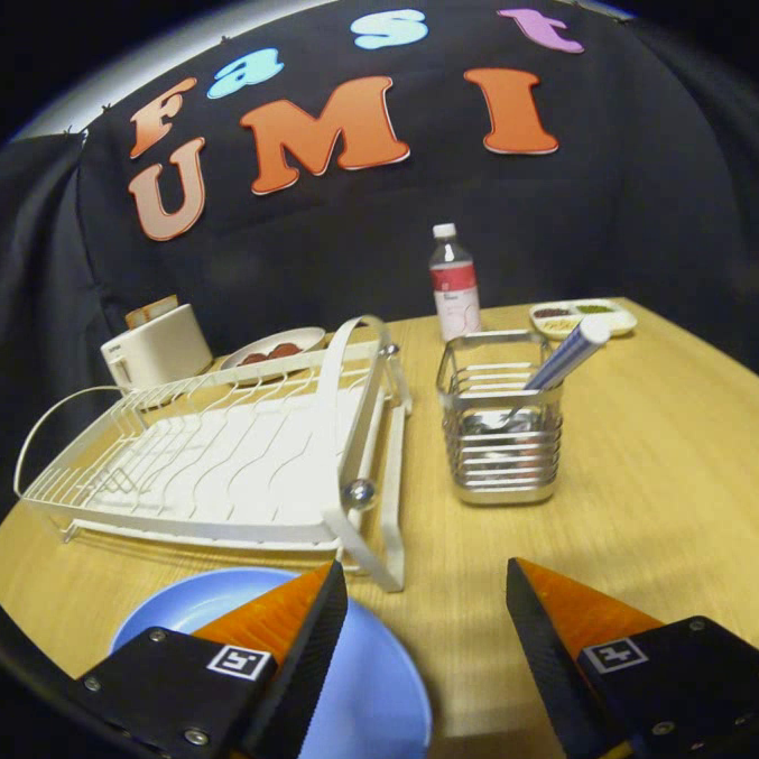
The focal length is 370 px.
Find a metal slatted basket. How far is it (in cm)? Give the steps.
Pixel: (501, 416)
Edge pixels: (442, 420), (561, 414)
Span in pixels = sqrt((561 - 442)**2 + (420 - 414)**2) = 119 px
True span ~ 6.6 cm
Distance from the camera = focal length * true span / span in pixels = 370 * 6.6 / 119 = 20.5 cm
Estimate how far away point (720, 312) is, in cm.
60.8
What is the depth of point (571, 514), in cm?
21.8
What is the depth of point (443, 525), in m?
0.233
